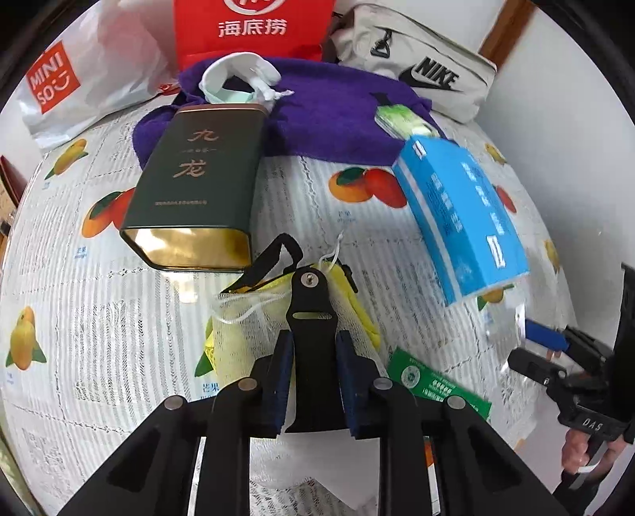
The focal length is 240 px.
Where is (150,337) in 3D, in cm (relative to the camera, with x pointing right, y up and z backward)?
(-11.3, -4.3, -13.7)

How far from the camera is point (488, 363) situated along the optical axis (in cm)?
17.7

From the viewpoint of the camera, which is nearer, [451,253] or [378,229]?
[451,253]

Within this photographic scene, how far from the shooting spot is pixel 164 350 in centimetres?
13.6

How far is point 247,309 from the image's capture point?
12.7cm

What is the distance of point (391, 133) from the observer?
0.255 m

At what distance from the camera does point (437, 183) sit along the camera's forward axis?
0.576 ft

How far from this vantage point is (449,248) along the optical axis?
17.7 cm

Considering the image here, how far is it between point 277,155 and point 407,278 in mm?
165

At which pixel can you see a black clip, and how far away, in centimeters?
(311, 318), 12.7 centimeters

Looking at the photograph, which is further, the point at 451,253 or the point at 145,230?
the point at 451,253

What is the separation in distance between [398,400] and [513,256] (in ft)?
0.581

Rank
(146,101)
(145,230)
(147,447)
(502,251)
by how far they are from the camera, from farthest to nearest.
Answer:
(146,101) → (502,251) → (145,230) → (147,447)

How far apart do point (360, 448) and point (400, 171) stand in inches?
9.80

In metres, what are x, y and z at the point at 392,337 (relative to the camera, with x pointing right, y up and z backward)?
(0.058, -0.045, -0.170)

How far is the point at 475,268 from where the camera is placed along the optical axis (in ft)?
0.498

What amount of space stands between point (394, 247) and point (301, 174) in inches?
4.21

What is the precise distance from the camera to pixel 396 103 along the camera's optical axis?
297 mm
